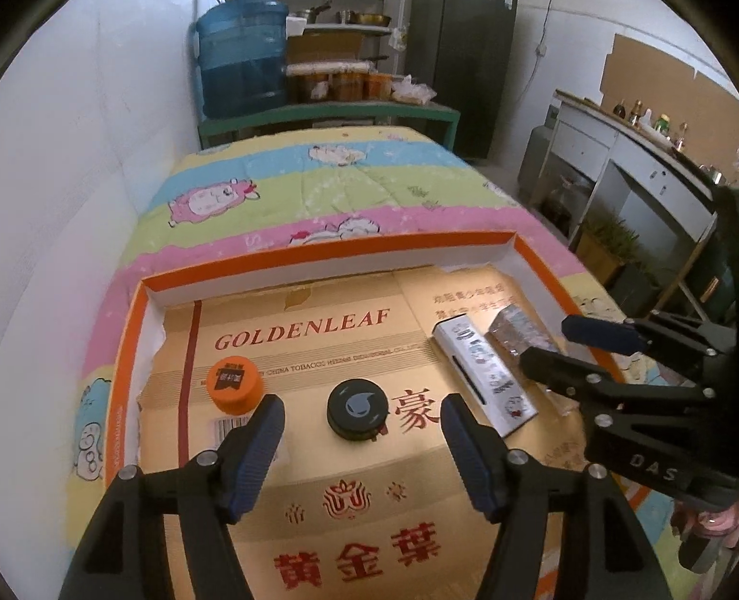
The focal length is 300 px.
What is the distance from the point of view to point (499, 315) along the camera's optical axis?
17.5 cm

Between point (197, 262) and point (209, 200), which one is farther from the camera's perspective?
point (209, 200)

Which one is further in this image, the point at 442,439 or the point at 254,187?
the point at 254,187

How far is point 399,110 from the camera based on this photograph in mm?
764

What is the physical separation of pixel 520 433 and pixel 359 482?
0.307 feet

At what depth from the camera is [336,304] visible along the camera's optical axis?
19.5cm

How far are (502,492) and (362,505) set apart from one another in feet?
0.251

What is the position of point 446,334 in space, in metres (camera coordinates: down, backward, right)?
(0.020, -0.166, 0.044)

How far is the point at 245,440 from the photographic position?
0.079 m

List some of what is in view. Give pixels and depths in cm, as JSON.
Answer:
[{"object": "orange tray", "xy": [128, 342], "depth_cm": 13.1}]

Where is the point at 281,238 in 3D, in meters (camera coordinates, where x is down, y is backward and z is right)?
(-0.055, -0.249, -0.077)

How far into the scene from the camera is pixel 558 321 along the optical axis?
0.191m

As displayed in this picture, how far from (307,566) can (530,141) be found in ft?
6.224

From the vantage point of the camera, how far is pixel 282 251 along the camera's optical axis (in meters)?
0.186

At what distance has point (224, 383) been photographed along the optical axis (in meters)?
0.130

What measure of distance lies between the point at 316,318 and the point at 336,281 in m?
0.036

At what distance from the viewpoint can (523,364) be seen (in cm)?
14.2

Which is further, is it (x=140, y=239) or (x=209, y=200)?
(x=209, y=200)
